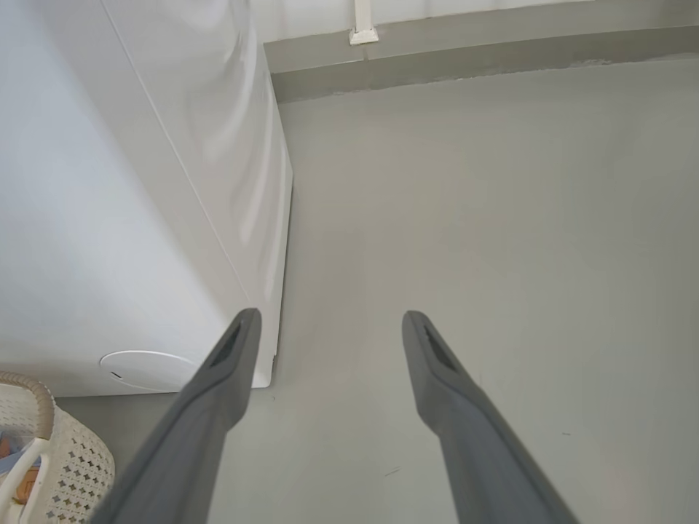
**Question:** Where along the depth axis is the spot at (6, 222), counting from the camera in inches?
**Answer:** 7.5 in.

**Question:** Along the viewing direction, how far away is the wall skirting near (510, 52) in inches?
**Answer:** 32.1 in.

**Question:** Can you tell if the spot at (539, 209) is more than 10 in away from the camera?
**Answer:** Yep.

**Question:** Which object lies further away from the lens, the spot at (423, 76) or the spot at (6, 348)?
**Answer:** The spot at (423, 76).

